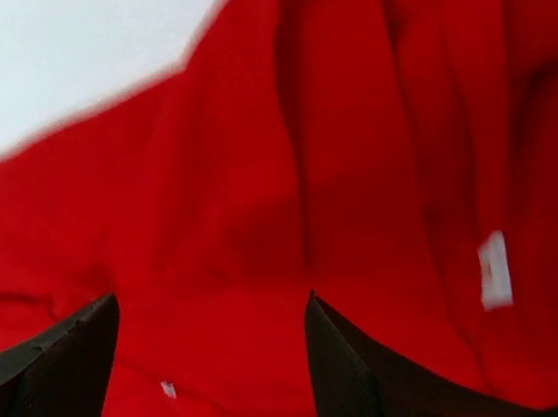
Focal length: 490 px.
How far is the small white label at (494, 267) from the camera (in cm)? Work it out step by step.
Real size ≈ 2.7 cm
Edge pixels: (492, 233), (498, 307)
Size in the image = sqrt((498 - 492)^2 + (307 - 233)^2) = 74 px
Depth = focal length * real size / size in the image = 490 * 2.7 / 74 = 17.9 cm
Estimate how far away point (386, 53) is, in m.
0.162
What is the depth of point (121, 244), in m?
0.226
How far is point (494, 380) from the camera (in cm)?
18.1
